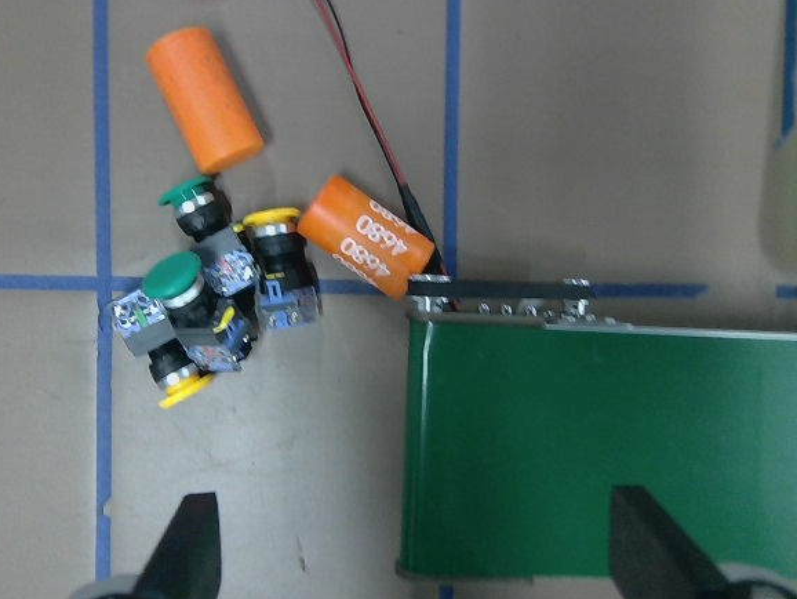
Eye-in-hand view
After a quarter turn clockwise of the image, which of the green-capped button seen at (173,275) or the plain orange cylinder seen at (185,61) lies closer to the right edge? The plain orange cylinder.
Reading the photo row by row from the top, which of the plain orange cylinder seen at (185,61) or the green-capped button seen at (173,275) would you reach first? The plain orange cylinder.
